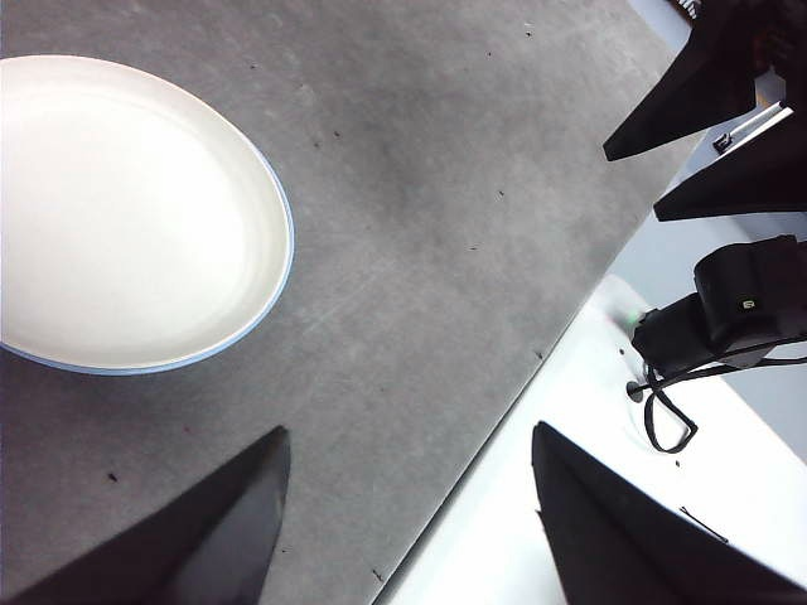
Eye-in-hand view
**Question:** Check the distance from my fingertips to the white plate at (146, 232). Use a full sentence.
**Answer:** The distance from the fingertips to the white plate is 26.3 centimetres.

